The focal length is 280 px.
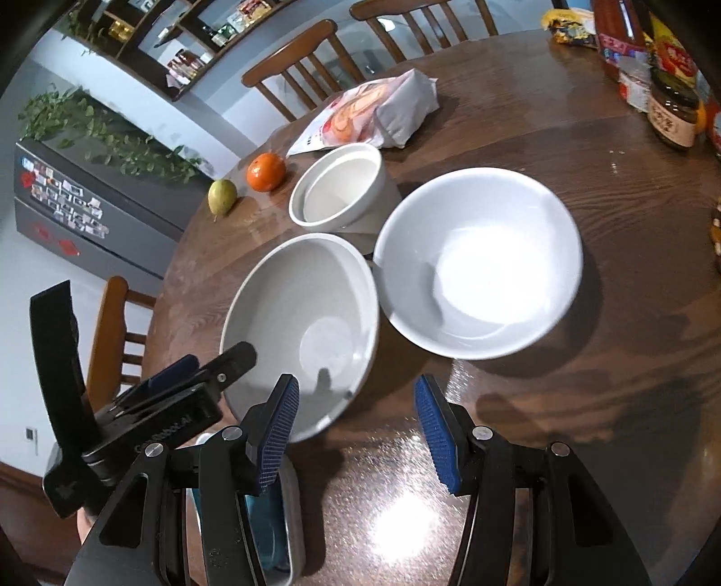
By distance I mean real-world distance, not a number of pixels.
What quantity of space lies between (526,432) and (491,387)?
0.036 meters

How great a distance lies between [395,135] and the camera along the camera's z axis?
240 mm

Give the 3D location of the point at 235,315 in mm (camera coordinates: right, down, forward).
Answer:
(-103, 6, 216)

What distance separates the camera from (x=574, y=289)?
0.318 ft

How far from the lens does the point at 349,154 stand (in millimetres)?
208

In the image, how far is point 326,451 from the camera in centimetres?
19.1

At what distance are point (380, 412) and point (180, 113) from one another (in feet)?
4.789

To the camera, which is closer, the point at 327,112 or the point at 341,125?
the point at 341,125

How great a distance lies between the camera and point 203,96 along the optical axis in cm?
92.6

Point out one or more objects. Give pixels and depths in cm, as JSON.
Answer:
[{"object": "small deep white cup-like bowl", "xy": [338, 189], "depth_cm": 22.8}, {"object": "shallower glossy white bowl", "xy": [477, 261], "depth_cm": 17.5}]

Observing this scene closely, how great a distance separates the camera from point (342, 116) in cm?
26.1

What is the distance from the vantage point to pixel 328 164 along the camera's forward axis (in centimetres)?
22.0

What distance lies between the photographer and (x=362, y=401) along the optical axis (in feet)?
0.625

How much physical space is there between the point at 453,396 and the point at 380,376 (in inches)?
2.15

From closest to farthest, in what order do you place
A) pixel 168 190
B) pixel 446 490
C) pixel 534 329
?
1. pixel 534 329
2. pixel 446 490
3. pixel 168 190

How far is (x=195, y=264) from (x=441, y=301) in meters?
0.464

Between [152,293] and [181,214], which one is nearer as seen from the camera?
[181,214]

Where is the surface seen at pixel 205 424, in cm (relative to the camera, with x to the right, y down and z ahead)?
(-7.2, 5.5, 10.9)
